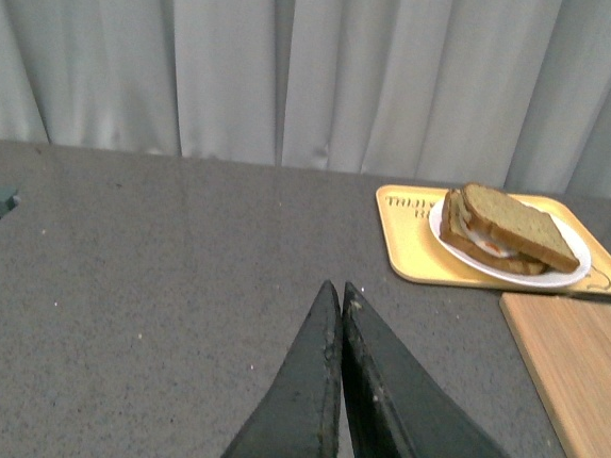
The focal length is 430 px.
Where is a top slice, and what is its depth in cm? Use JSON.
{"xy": [524, 228], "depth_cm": 51.3}
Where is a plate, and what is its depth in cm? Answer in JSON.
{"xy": [550, 279], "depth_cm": 50.4}
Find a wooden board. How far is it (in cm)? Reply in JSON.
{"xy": [576, 345], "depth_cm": 43.5}
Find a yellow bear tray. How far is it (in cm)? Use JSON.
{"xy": [419, 260], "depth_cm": 55.7}
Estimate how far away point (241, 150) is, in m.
0.762
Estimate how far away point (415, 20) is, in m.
0.603
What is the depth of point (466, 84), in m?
0.656
